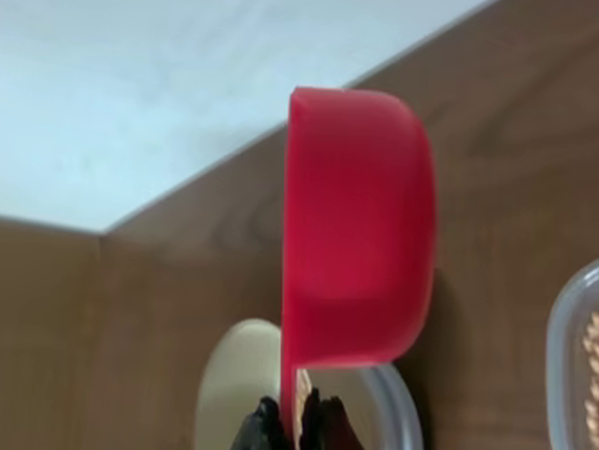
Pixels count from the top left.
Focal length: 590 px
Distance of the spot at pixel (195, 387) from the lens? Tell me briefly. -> It's 0.712 meters away.
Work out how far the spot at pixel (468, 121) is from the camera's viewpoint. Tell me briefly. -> Estimated at 0.428 meters.
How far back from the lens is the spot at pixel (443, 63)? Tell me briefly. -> I'd estimate 0.459 meters.
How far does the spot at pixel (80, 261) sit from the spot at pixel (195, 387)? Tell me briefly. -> Around 0.520 meters.
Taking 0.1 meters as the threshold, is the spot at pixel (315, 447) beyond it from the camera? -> nope
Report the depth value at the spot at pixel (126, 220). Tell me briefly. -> Its depth is about 1.038 meters.
